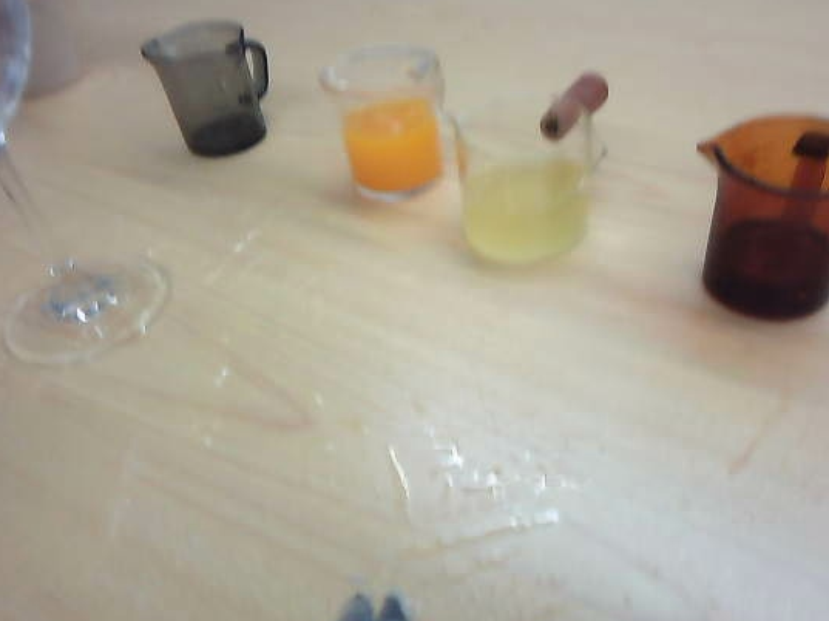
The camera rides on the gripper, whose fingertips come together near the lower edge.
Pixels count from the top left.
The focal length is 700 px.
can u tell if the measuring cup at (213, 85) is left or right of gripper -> I'd say left.
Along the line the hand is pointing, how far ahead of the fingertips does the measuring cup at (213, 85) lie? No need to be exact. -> Roughly 35 centimeters.
